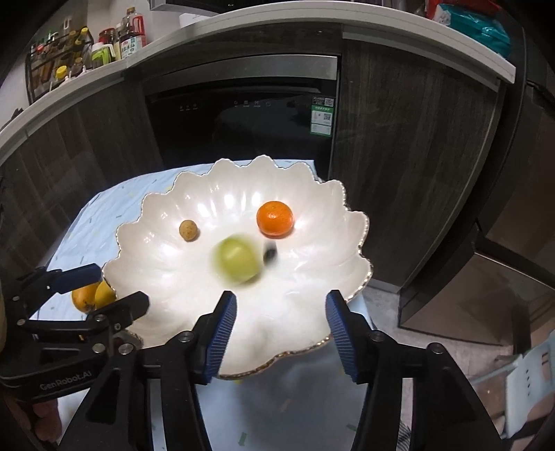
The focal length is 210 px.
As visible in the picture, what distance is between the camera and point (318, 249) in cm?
24.4

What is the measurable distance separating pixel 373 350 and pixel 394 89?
41.1cm

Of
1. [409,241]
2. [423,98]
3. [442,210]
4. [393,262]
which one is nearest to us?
[423,98]

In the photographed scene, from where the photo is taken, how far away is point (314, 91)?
0.342 metres

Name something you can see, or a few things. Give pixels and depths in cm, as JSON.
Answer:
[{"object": "tangerine", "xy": [275, 219], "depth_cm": 25.3}, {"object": "small tan round fruit", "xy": [188, 230], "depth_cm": 25.9}, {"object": "blurred small dark fruit", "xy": [270, 252], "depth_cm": 25.6}, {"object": "motion-blurred green fruit", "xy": [238, 258], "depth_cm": 19.8}, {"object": "white scalloped bowl", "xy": [173, 278], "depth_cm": 23.3}]

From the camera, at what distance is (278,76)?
0.341 meters

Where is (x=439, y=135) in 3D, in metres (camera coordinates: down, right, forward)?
(-0.199, 0.307, 0.291)

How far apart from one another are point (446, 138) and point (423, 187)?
0.128m

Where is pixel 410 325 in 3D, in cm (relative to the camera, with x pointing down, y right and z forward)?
(29.2, 43.5, 57.7)

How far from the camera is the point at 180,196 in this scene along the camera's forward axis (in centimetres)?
28.0

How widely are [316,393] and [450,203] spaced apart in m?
0.477

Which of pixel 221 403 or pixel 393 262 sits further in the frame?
pixel 393 262

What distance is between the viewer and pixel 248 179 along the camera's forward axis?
300mm

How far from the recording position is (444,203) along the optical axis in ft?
1.254

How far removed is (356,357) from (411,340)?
0.753m

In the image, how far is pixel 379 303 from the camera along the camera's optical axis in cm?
70.1

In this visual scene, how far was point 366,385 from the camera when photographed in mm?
150

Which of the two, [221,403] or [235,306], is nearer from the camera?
[235,306]
